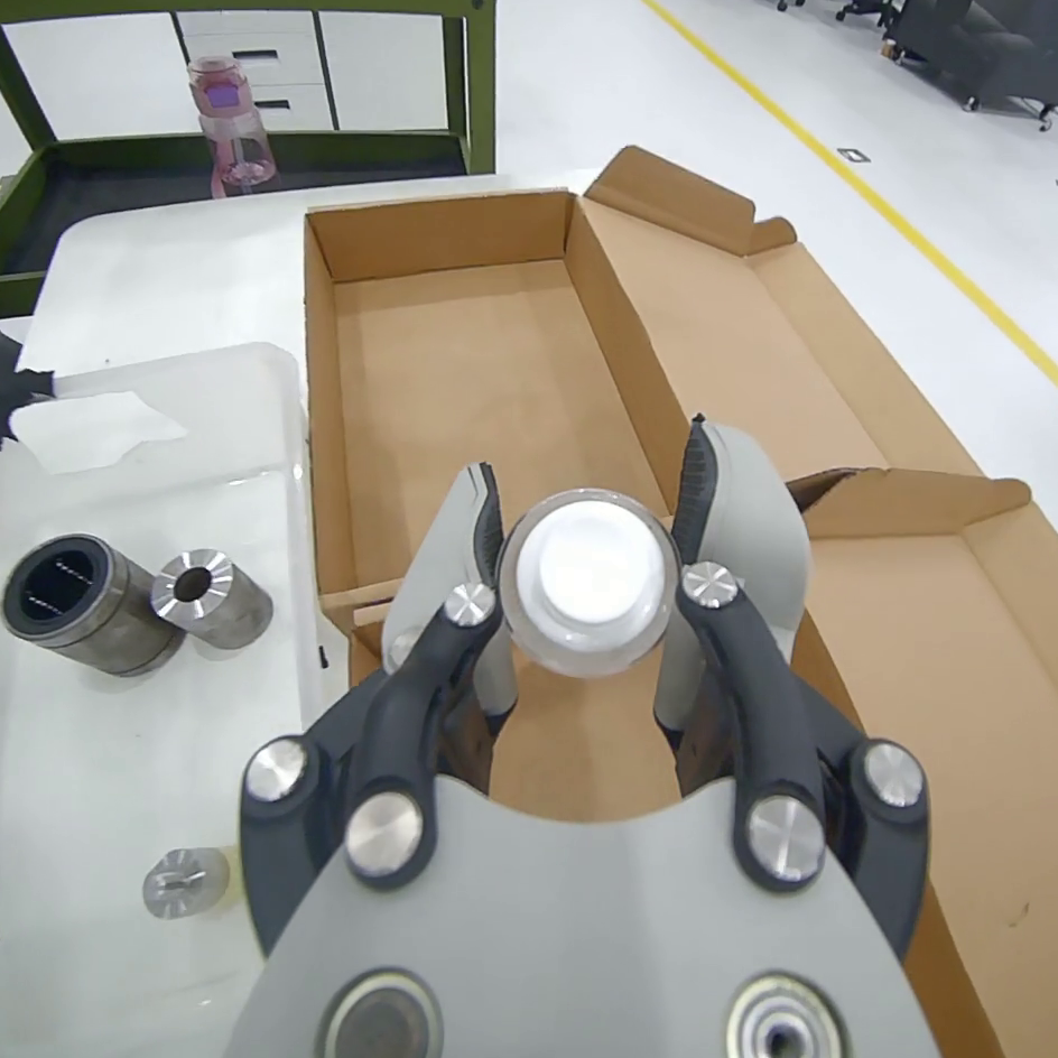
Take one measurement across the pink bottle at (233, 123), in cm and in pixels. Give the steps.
Actual span ≈ 7.3 cm
Edge pixels: (203, 129), (260, 118)
Span in the image = √((260 − 203)² + (129 − 118)²) = 58 px
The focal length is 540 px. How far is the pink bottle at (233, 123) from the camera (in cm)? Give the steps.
Distance = focal length × actual span / span in the image = 540 × 7.3 / 58 = 68.0 cm
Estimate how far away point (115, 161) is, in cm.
80.2
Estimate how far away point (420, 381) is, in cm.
40.3
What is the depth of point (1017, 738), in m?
0.287
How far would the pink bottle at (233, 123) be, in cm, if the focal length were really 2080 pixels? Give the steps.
Distance = focal length × actual span / span in the image = 2080 × 7.3 / 58 = 261.8 cm
